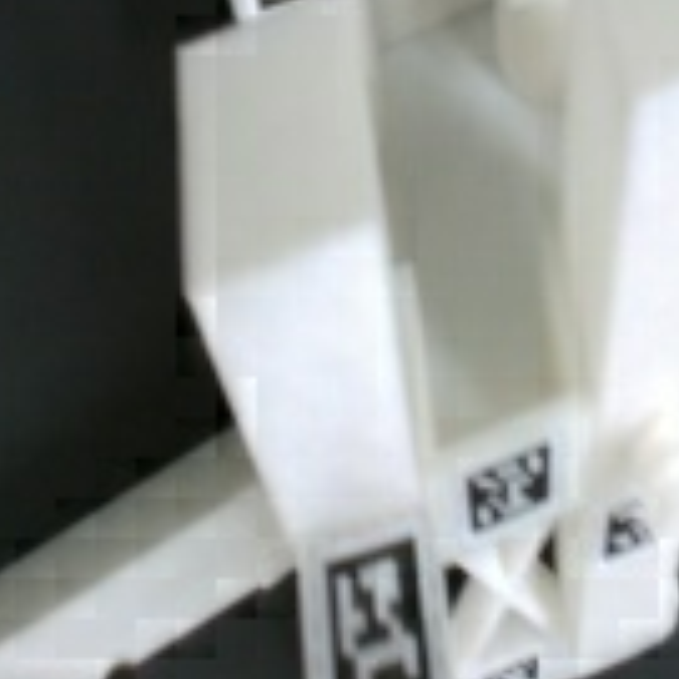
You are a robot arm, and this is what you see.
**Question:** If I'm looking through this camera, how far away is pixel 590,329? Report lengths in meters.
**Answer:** About 0.176 meters.

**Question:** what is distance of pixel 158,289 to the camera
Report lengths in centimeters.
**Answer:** About 27.2 centimeters.

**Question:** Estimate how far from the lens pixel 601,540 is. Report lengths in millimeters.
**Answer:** About 215 millimeters.

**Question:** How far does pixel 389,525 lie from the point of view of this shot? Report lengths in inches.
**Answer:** About 7.2 inches.

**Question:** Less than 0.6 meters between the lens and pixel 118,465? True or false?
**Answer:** True.

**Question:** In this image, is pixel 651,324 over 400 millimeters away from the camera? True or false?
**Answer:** False.

